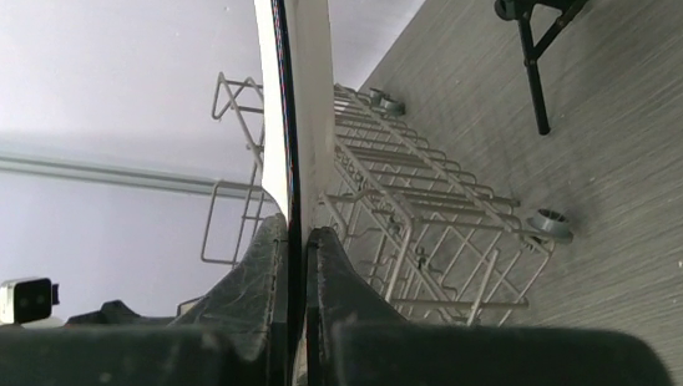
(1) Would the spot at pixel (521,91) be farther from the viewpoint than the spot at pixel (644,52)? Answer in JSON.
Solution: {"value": true}
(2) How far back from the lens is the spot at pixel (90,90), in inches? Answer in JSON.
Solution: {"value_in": 32.4}
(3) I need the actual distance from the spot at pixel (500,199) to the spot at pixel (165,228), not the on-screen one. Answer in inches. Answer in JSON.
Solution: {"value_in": 29.1}
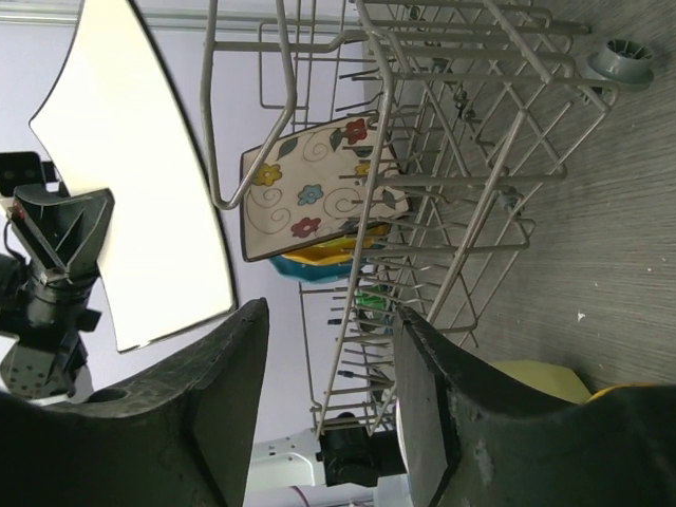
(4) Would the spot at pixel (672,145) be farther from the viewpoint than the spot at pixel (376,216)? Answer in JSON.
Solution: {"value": false}
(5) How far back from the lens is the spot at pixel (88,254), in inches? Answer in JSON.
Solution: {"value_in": 15.0}
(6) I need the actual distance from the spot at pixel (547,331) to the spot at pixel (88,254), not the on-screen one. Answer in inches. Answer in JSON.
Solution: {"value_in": 15.1}
